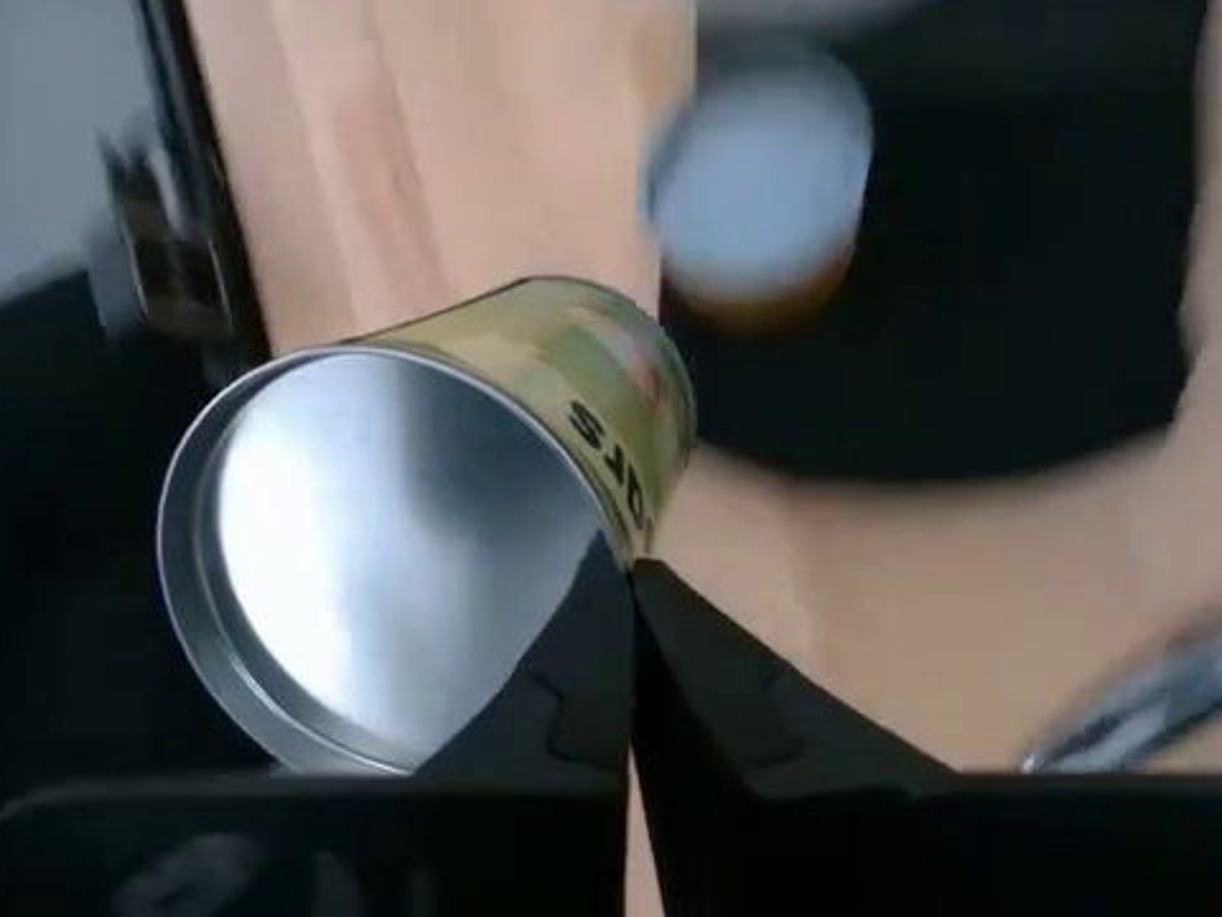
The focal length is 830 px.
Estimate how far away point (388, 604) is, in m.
0.13
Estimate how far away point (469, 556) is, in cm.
12.3
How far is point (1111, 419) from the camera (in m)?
0.22
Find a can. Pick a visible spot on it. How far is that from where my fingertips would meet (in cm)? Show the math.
Where the fingertips would meet: at (631, 597), depth ≈ 10.9 cm
Can: at (762, 151), depth ≈ 23.8 cm
Forward = object depth - fingertip depth = 23.8 - 10.9 = 12.9 cm
Right of the fingertips ≈ 5.1 cm
Down from the fingertips ≈ -10.7 cm
Distance = √(forward² + right² + down²) = √(12.9² + 5.1² + (-10.7)²) = 17.5 cm
